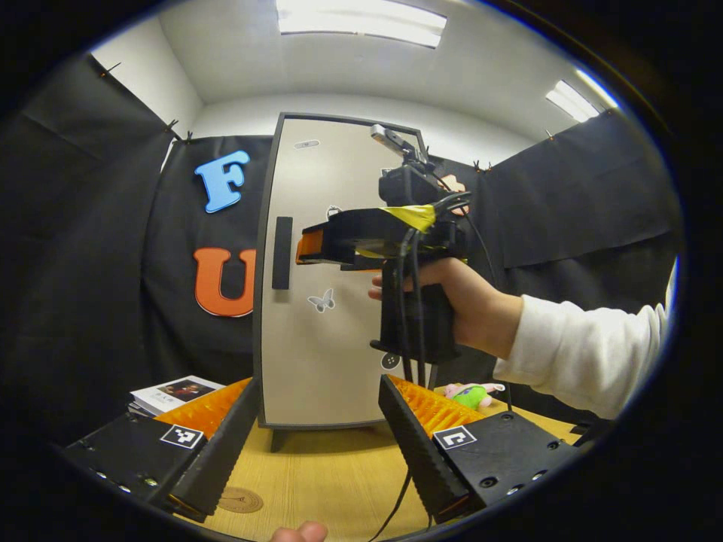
| farther target (the spot at pixel column 360, row 207, the spot at pixel column 141, row 335) | The spot at pixel column 141, row 335 |
| lens-to-spot at pixel column 220, row 193 distance | 86.8 centimeters |
| the soft toy at pixel column 470, row 394 depth (from camera) | 58.5 centimeters |
